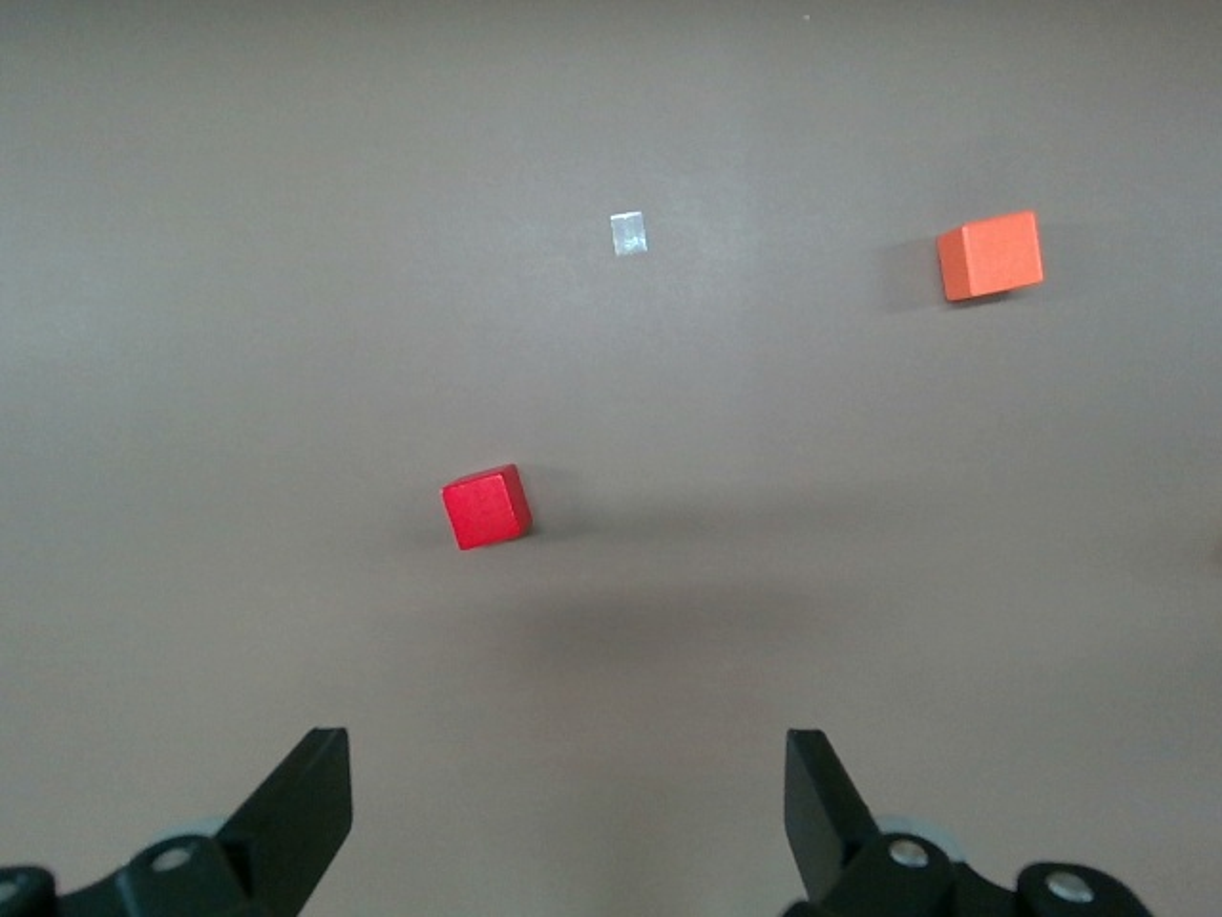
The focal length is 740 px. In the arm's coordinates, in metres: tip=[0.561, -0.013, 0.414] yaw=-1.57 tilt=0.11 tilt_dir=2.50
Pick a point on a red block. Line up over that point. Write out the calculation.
Red block: pixel (485, 505)
Where the gripper would land: (638, 453)
Gap right in the picture ≈ -0.110 m
Gap up in the picture ≈ -0.030 m
Picture right, in the arm's axes = (cos(yaw), sin(yaw)) = (cos(-1.57), sin(-1.57)) = (0.001, -1.000)
Picture up, in the arm's axes = (-sin(yaw), cos(yaw)) = (1.000, 0.001)
Move = gap right × picture right + gap up × picture up = -0.110 × (0.001, -1.000) + (-0.030) × (1.000, 0.001) = (-0.030, 0.110) m
Target = tip + move = (0.561, -0.013) + (-0.030, 0.110) = (0.531, 0.097) m
Distance to move = √((-0.030)² + 0.110²) = 0.114 m
Lined up to begin with (within 0.02 m)? 0.114 ≥ 0.02, so no
